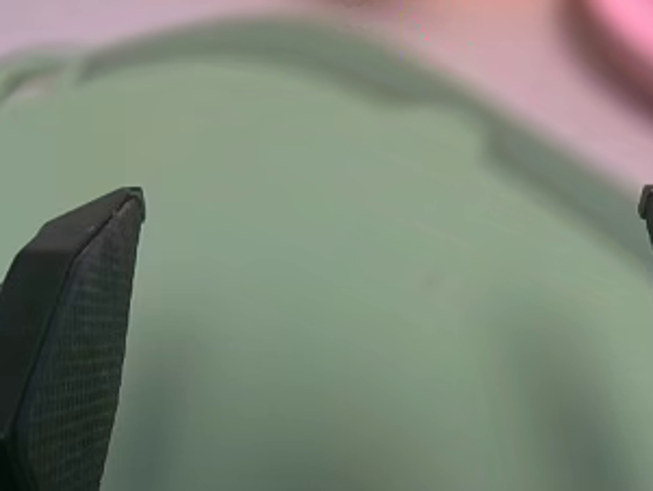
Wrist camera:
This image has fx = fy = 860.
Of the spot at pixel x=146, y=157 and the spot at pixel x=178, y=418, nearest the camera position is the spot at pixel x=178, y=418.
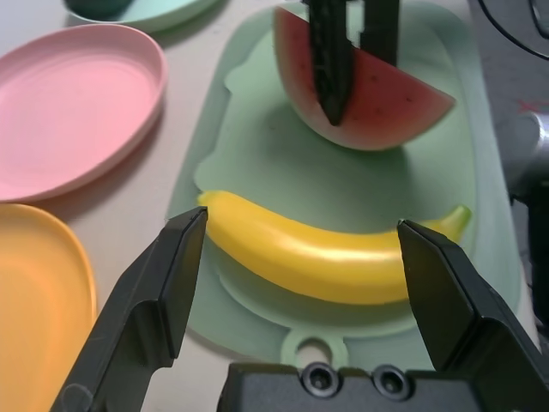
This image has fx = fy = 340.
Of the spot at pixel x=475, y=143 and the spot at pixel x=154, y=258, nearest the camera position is the spot at pixel x=154, y=258.
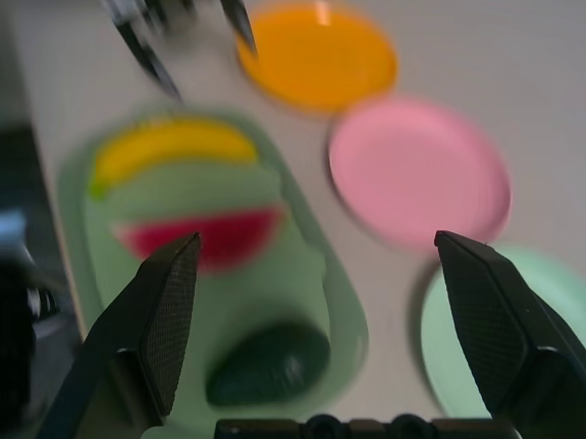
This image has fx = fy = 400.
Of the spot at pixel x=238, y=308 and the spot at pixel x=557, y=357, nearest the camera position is the spot at pixel x=557, y=357.
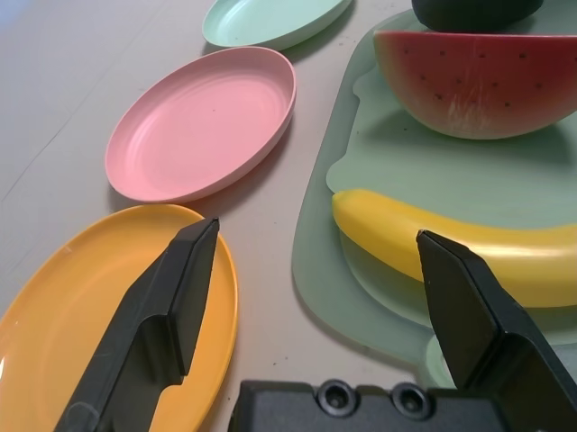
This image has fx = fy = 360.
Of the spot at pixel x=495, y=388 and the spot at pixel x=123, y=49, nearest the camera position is the spot at pixel x=495, y=388.
